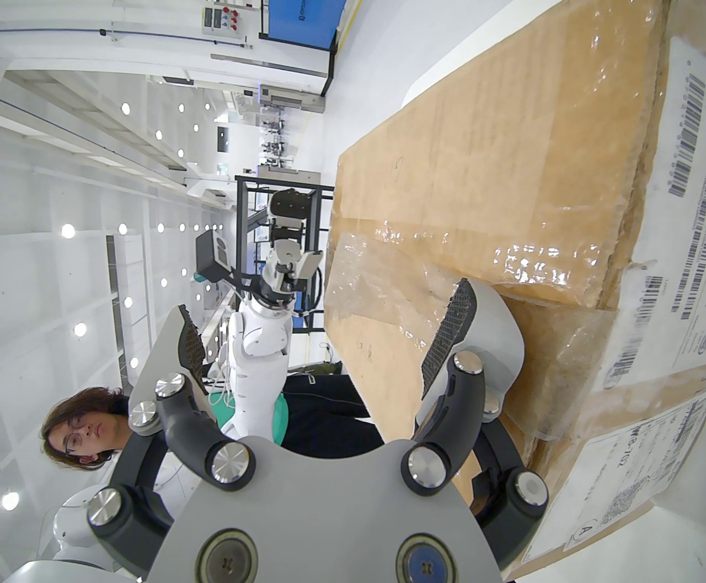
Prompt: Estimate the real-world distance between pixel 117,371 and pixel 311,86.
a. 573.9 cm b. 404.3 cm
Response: a. 573.9 cm

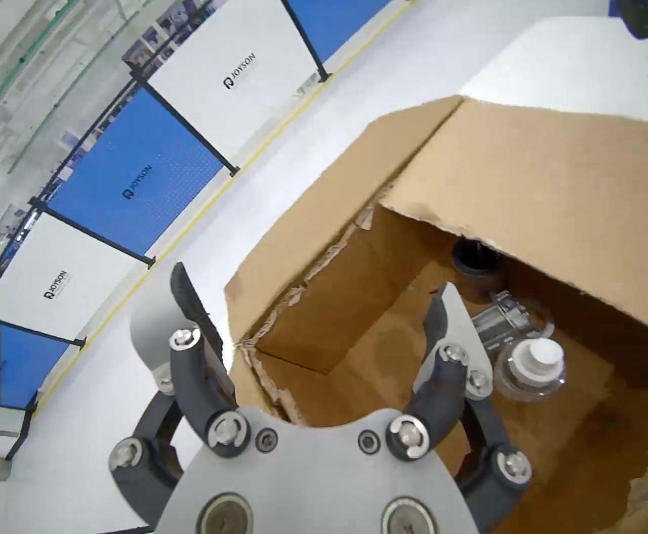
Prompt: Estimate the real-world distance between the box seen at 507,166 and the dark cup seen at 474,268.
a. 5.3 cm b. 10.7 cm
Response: b. 10.7 cm

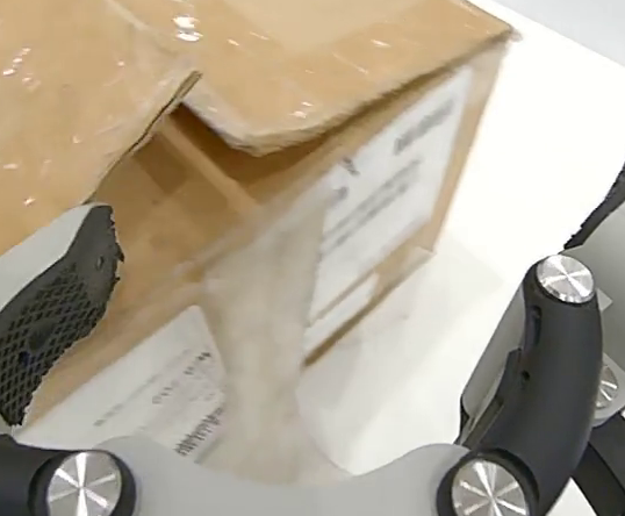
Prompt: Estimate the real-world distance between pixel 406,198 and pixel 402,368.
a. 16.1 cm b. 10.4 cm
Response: b. 10.4 cm

